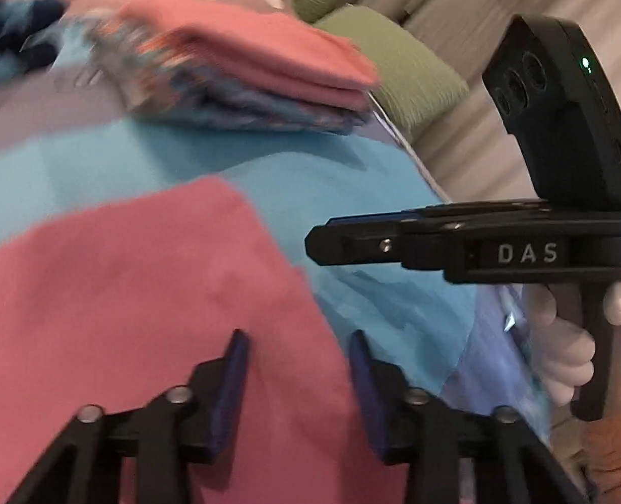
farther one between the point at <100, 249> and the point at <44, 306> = point at <100, 249>
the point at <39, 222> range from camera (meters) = 0.10
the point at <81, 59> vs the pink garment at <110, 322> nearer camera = pink garment at <110, 322>
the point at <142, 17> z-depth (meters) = 0.13
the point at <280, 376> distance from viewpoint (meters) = 0.12
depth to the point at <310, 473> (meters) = 0.10
